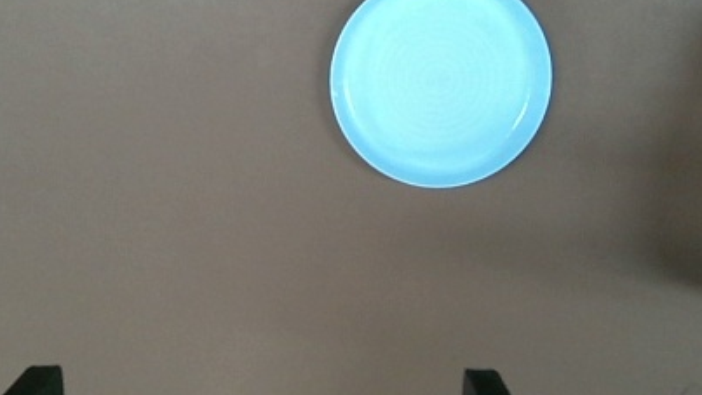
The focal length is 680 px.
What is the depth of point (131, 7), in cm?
60.9
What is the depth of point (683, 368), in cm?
61.4
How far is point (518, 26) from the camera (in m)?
0.568
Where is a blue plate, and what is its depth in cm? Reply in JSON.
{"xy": [441, 65], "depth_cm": 58.6}
